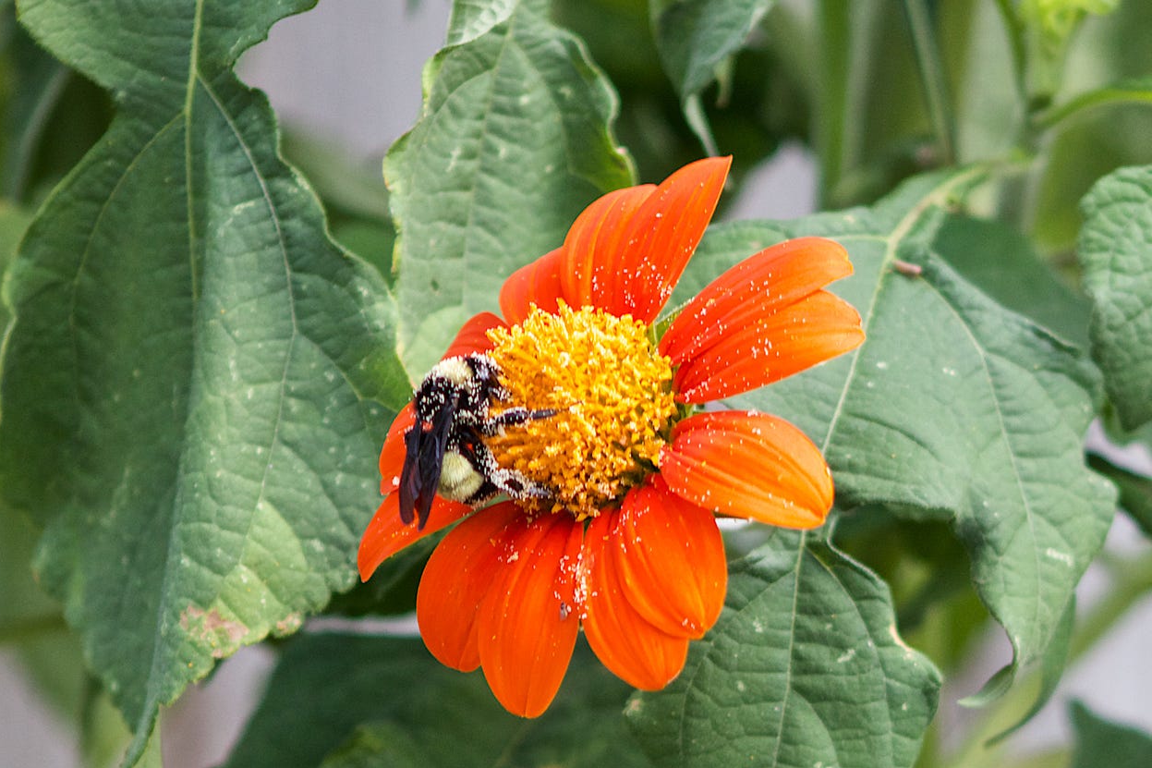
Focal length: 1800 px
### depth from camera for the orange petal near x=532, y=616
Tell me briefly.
8 inches.

